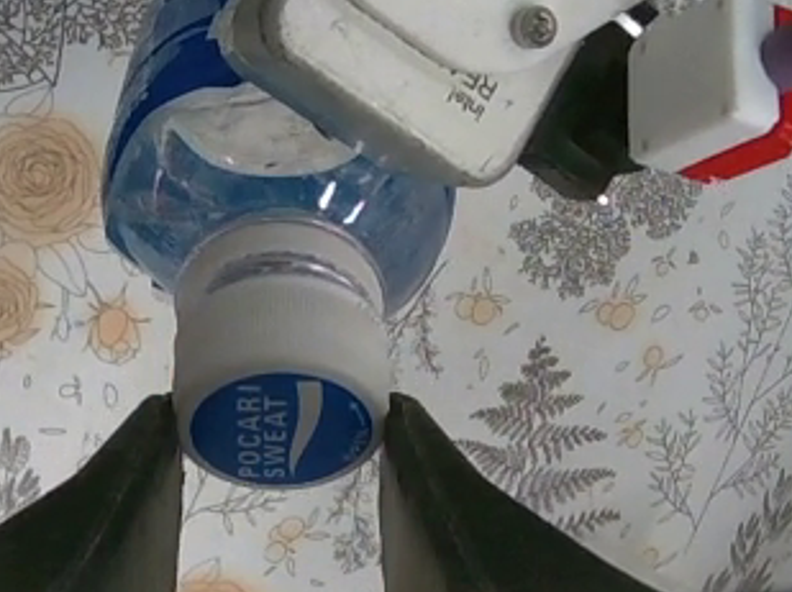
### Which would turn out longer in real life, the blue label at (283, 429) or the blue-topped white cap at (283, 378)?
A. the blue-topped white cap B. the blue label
A. the blue-topped white cap

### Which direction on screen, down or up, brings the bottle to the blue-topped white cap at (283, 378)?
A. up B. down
B. down

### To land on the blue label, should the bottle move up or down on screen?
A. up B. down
B. down

